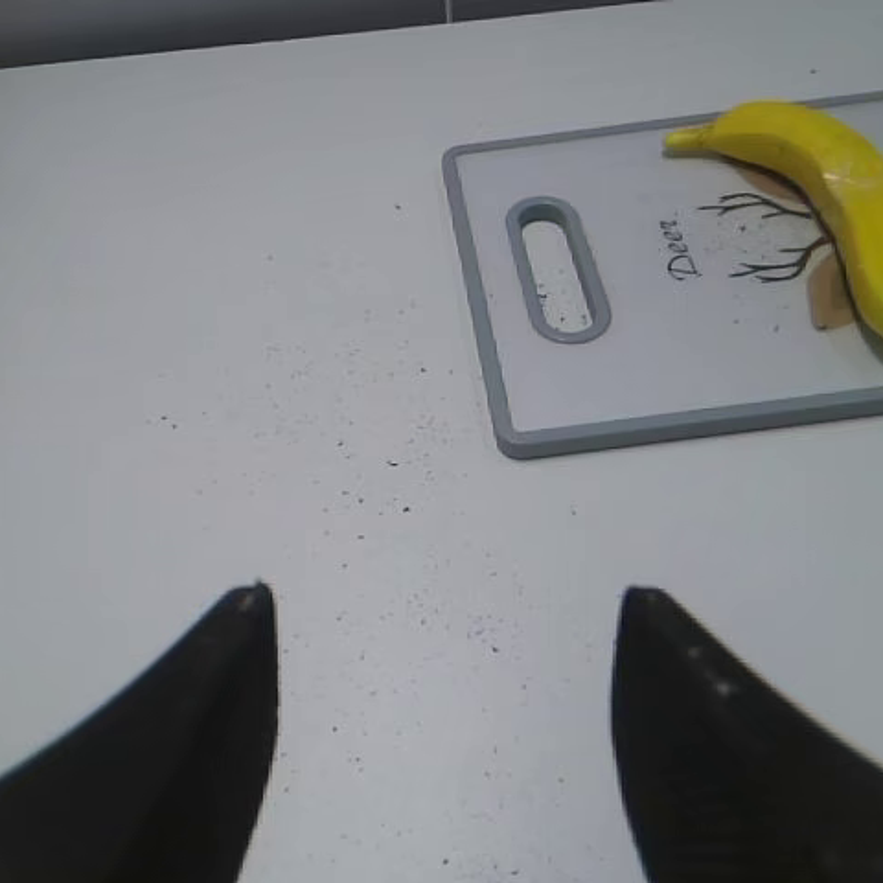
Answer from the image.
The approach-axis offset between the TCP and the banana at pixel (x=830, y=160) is 37.4 cm.
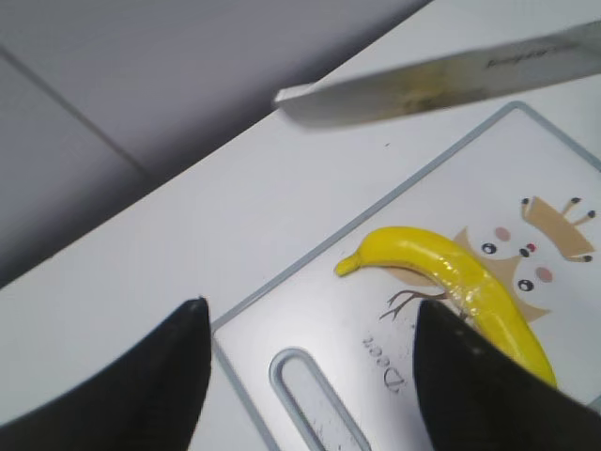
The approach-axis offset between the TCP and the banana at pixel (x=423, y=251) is 22.7 cm.
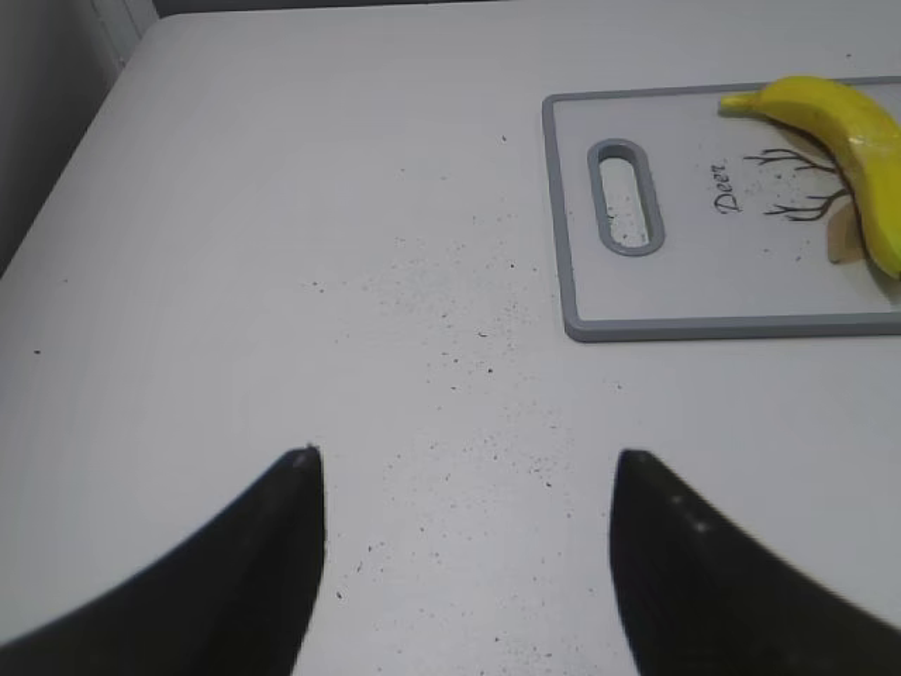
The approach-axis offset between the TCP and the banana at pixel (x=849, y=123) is 35.5 cm.
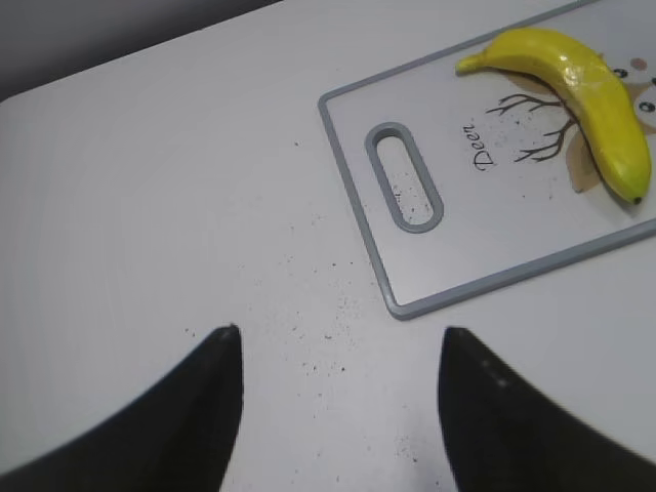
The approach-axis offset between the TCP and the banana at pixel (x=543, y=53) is 32.1 cm.
